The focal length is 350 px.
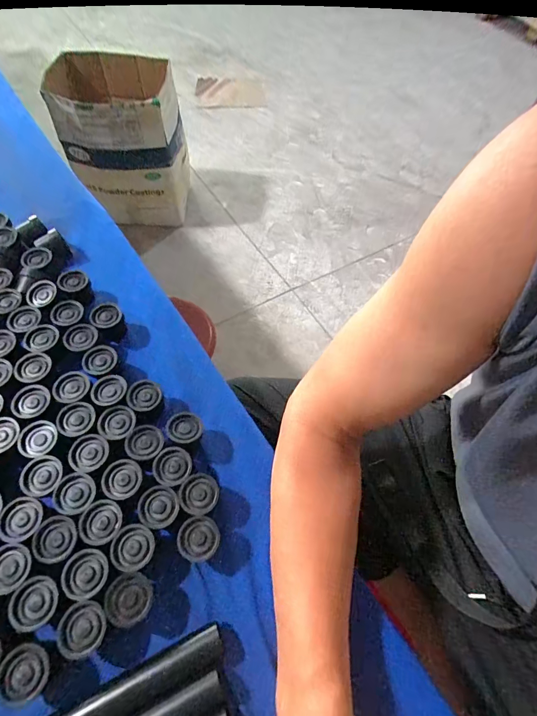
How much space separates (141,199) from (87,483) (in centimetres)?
119.1

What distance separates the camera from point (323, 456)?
30.6 cm

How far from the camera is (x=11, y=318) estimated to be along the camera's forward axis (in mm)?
396

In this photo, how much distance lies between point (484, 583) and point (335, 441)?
25.8 centimetres

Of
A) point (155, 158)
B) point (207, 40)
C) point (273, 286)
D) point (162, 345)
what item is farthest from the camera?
point (207, 40)

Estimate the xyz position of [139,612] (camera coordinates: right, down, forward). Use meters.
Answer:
(-0.101, 0.200, 0.279)

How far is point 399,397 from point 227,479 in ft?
0.618

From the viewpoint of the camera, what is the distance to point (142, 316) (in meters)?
0.440

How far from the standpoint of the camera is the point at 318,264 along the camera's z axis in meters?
1.401

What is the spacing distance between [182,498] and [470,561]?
0.331 m

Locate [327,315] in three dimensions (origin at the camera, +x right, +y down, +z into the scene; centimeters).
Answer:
(21.9, -15.8, 131.6)

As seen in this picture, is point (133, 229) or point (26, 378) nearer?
point (26, 378)

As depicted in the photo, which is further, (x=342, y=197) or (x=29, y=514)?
(x=342, y=197)

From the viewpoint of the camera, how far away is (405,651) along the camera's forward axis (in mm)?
309

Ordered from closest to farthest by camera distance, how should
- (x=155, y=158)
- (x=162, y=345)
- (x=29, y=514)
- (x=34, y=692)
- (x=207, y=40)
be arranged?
(x=34, y=692) → (x=29, y=514) → (x=162, y=345) → (x=155, y=158) → (x=207, y=40)

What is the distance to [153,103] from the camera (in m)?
0.992

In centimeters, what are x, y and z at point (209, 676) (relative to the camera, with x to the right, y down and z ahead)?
(-4.5, 24.3, 27.0)

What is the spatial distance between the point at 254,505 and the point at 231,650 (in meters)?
0.112

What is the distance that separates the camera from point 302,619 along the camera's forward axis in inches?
10.25

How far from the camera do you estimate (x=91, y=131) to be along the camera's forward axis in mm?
1029

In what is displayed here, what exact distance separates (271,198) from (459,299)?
57.92 inches

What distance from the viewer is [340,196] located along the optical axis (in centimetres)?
158.9

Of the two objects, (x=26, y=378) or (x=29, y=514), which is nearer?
(x=29, y=514)
